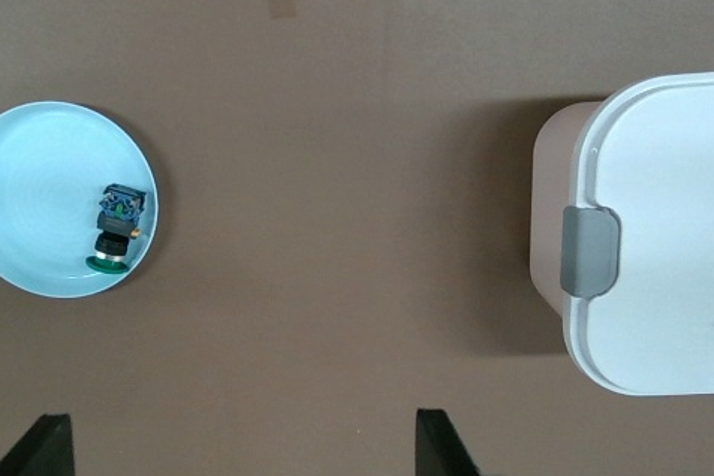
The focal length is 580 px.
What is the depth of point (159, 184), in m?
0.549
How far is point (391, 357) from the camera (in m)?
0.587
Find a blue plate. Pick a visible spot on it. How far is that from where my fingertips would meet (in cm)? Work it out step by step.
Where the fingertips would meet: at (248, 421), depth ≈ 16.4 cm
Blue plate: at (38, 166), depth ≈ 54.4 cm
Forward = object depth - fingertip depth = 54.4 - 16.4 = 38.0 cm
Right of the fingertips ≈ -22.2 cm
Down from the fingertips ≈ -9.6 cm
Distance = √(forward² + right² + down²) = √(38.0² + (-22.2)² + (-9.6)²) = 45.0 cm
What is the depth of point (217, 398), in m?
0.595
